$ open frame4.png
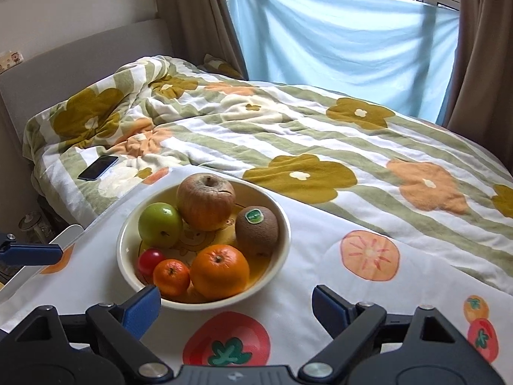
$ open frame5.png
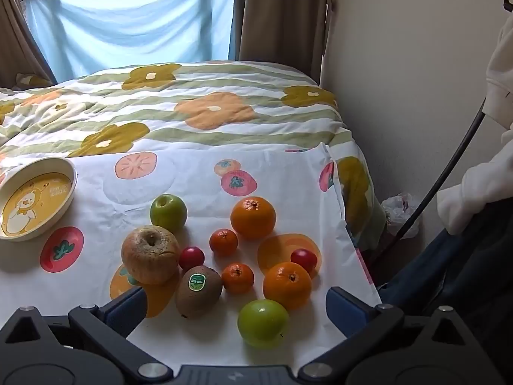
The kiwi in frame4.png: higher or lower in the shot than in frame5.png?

higher

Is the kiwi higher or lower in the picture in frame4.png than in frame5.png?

higher

